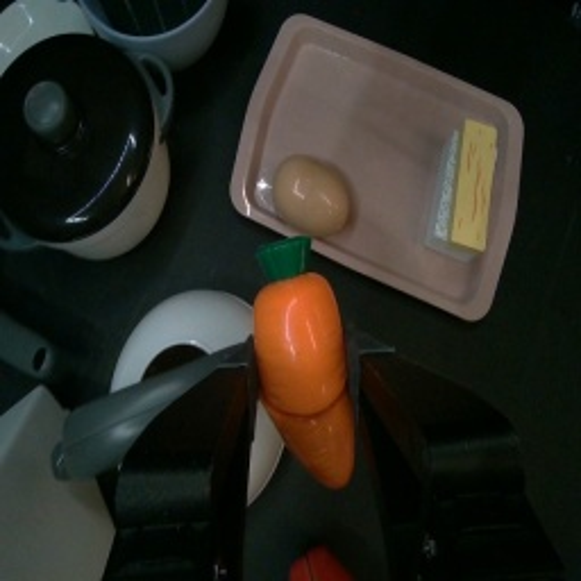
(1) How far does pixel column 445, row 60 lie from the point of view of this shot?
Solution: 32.3 centimetres
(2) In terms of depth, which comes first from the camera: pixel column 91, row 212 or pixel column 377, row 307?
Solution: pixel column 91, row 212
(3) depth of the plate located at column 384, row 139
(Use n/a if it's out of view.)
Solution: 31.0 centimetres
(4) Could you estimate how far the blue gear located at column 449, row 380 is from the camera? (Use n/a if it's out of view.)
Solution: n/a
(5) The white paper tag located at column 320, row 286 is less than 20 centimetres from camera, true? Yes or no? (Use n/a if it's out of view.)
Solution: n/a
